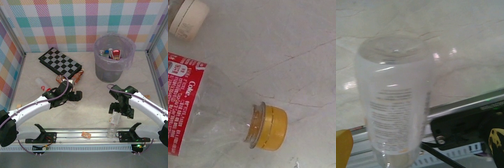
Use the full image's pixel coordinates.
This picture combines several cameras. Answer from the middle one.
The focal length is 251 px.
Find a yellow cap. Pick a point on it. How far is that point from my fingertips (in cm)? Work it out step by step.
Where the fingertips would meet: pixel (274, 156), depth ~ 9.3 cm
Yellow cap: pixel (270, 127), depth ~ 16.2 cm
Forward = object depth - fingertip depth = 16.2 - 9.3 = 6.9 cm
Right of the fingertips ~ -0.2 cm
Down from the fingertips ~ 0.7 cm
Distance = sqrt(forward**2 + right**2 + down**2) = sqrt(6.9**2 + (-0.2)**2 + 0.7**2) = 6.9 cm
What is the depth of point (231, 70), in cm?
20.6
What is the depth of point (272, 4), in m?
0.227
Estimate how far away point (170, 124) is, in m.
0.133
